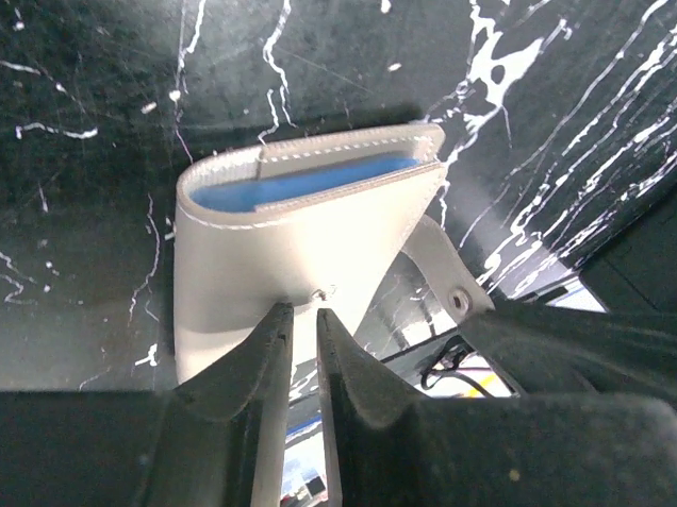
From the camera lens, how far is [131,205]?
0.335 ft

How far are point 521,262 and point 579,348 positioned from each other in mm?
214

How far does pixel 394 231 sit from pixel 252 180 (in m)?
0.054

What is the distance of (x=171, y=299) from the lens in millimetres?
141

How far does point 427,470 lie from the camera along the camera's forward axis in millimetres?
32

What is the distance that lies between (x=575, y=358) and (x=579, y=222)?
0.232 metres

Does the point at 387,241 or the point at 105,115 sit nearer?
the point at 105,115

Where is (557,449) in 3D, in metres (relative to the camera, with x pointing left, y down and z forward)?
(-0.015, 0.013, 0.032)

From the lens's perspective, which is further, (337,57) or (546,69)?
(546,69)

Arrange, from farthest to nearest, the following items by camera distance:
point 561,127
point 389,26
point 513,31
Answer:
1. point 561,127
2. point 513,31
3. point 389,26

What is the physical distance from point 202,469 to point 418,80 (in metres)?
0.108

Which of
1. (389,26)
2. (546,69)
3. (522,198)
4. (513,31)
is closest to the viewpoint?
(389,26)

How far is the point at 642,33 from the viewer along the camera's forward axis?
0.168m

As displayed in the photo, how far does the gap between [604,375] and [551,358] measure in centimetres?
1.4

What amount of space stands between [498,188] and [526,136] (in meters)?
0.031

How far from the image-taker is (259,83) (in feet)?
0.314

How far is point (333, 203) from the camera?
11.4cm

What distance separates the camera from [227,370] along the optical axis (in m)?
0.088

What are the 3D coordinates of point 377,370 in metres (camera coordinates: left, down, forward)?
(-0.008, 0.023, 0.091)

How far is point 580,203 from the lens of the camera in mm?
299

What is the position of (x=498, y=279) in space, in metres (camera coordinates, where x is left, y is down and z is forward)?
(-0.117, 0.019, 0.346)

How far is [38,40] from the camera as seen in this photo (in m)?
0.067

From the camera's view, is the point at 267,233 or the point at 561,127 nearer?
the point at 267,233
